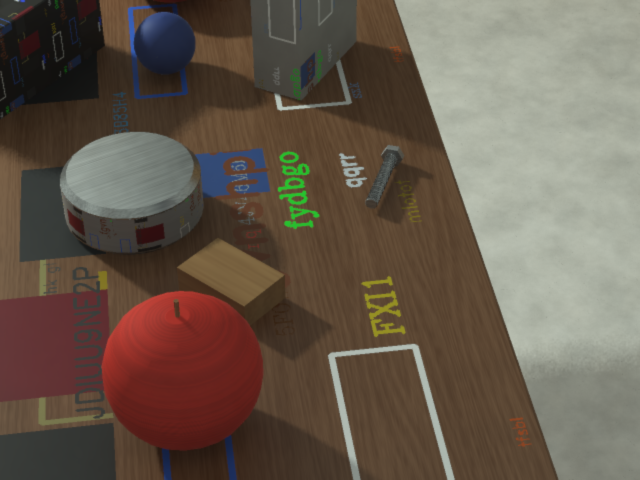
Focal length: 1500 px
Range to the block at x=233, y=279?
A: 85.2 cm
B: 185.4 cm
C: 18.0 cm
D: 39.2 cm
A
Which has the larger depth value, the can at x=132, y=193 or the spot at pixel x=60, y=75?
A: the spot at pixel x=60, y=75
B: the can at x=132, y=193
A
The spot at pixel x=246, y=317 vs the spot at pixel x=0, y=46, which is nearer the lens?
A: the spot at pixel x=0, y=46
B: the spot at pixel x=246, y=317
B
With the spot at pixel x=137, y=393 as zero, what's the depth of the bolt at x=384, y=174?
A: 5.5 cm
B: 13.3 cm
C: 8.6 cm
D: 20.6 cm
D
